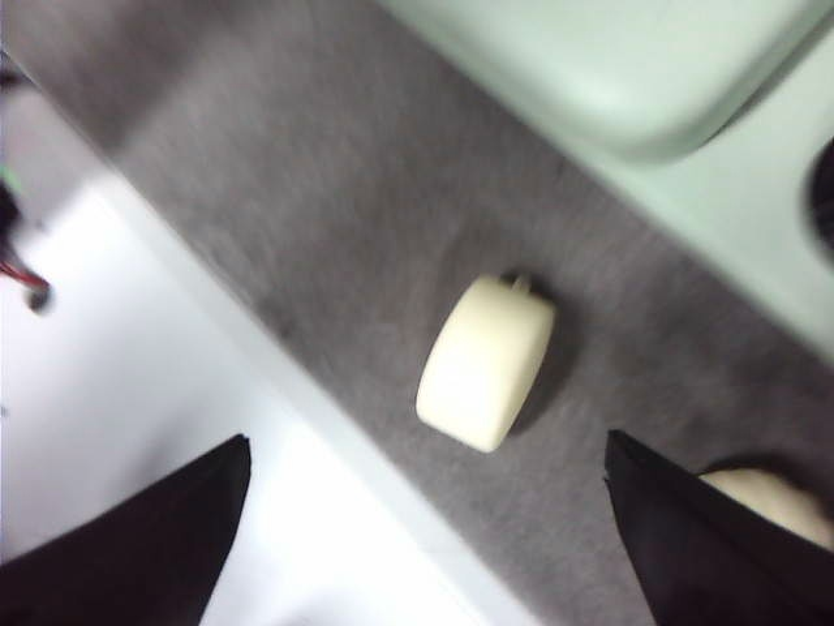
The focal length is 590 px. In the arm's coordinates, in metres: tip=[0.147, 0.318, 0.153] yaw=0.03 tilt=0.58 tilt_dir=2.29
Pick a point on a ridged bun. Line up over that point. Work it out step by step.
Ridged bun: at (769, 501)
Going straight down, the gripper lands at: (543, 405)
Gap right in the image ≈ 0.076 m
Gap up in the image ≈ -0.026 m
Image right, in the arm's axes = (cos(yaw), sin(yaw)) = (cos(0.03), sin(0.03)) = (1.000, 0.030)
Image up, in the arm's axes = (-sin(yaw), cos(yaw)) = (-0.030, 1.000)
Move = gap right * image right + gap up * image up = 0.076 * (1.000, 0.030) + (-0.026) * (-0.030, 1.000) = (0.077, -0.024) m
Goal = tip + move = (0.147, 0.318) + (0.077, -0.024) = (0.224, 0.294) m
Distance to move = sqrt(0.077^2 + (-0.024)^2) = 0.081 m
Already lined up (within 0.02 m)? 0.081 >= 0.02, so no
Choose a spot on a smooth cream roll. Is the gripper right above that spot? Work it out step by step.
Smooth cream roll: at (485, 361)
Going straight down, the gripper lands at: (543, 405)
Gap right in the image ≈ -0.012 m
Gap up in the image ≈ 0.017 m
Image right, in the arm's axes = (cos(yaw), sin(yaw)) = (cos(0.03), sin(0.03)) = (1.000, 0.030)
Image up, in the arm's axes = (-sin(yaw), cos(yaw)) = (-0.030, 1.000)
Move = gap right * image right + gap up * image up = -0.012 * (1.000, 0.030) + 0.017 * (-0.030, 1.000) = (-0.013, 0.017) m
Goal = tip + move = (0.147, 0.318) + (-0.013, 0.017) = (0.134, 0.335) m
Distance to move = sqrt((-0.013)^2 + 0.017^2) = 0.021 m
Lined up (within 0.02 m)? 0.021 >= 0.02, so no
